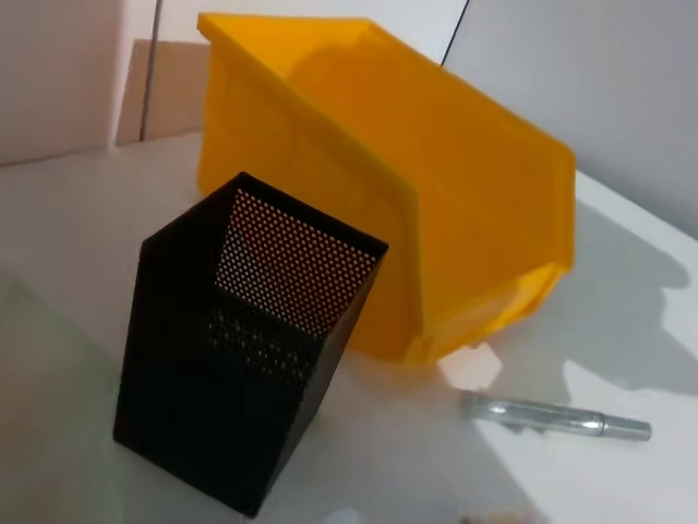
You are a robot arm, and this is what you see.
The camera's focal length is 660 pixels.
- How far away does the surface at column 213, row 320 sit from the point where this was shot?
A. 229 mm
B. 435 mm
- A. 229 mm
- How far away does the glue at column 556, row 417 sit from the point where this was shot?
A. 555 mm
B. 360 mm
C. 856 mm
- B. 360 mm
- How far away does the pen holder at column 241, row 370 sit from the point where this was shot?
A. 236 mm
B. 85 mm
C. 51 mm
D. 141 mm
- A. 236 mm
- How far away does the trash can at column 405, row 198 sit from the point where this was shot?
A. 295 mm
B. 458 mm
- A. 295 mm
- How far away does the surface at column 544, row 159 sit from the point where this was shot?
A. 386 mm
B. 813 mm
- A. 386 mm
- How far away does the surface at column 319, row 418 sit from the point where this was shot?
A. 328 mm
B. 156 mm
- A. 328 mm
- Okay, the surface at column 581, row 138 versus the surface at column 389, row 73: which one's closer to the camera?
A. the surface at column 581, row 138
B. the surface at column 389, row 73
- B. the surface at column 389, row 73
